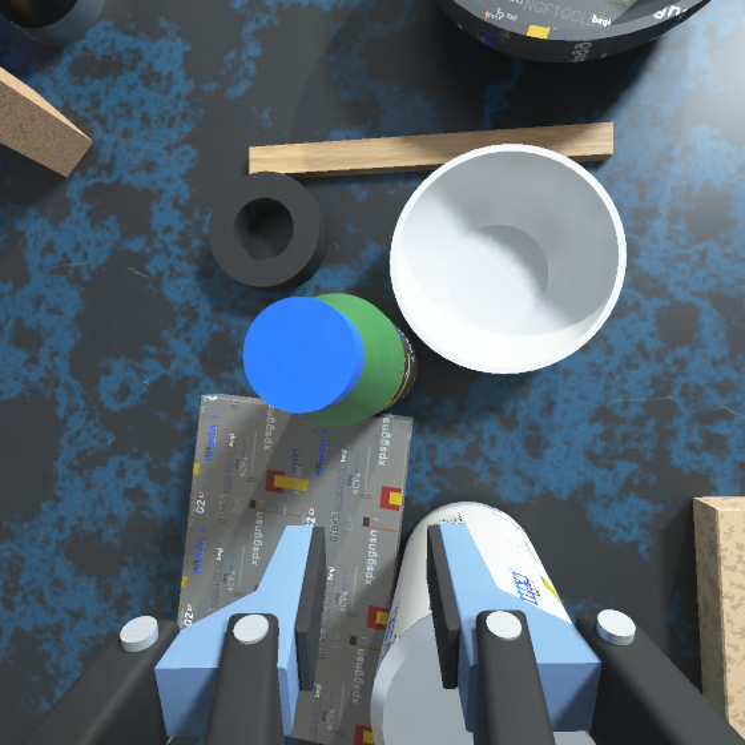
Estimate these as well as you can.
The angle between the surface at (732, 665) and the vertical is 88 deg.
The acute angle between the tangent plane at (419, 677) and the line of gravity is 90 deg.
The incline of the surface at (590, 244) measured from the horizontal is 57 deg.
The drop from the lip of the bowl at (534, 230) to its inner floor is 35mm.
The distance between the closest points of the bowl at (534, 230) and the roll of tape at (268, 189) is 42mm.
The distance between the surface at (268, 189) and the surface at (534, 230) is 135mm.
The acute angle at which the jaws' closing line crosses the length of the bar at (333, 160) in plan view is 1 deg.
